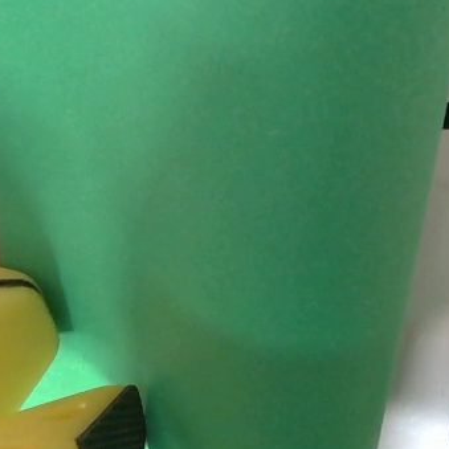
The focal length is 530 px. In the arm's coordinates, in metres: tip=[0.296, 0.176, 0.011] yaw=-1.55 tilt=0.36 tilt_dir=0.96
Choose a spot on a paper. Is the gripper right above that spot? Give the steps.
Paper: at (231, 159)
Spot straight below the gripper: (307, 410)
Error right in the picture: about -0.008 m
Error up in the picture: about 0.046 m
Picture right, in the arm's axes = (cos(yaw), sin(yaw)) = (cos(-1.55), sin(-1.55)) = (0.021, -1.000)
Picture up, in the arm's axes = (-sin(yaw), cos(yaw)) = (1.000, 0.021)
Move = error right * picture right + error up * picture up = -0.008 * (0.021, -1.000) + 0.046 * (1.000, 0.021) = (0.046, 0.009) m
Target = tip + move = (0.296, 0.176) + (0.046, 0.009) = (0.342, 0.185) m
Length of the move = sqrt(0.046^2 + 0.009^2) = 0.047 m
Lined up (within 0.02 m)? 0.047 >= 0.02, so no
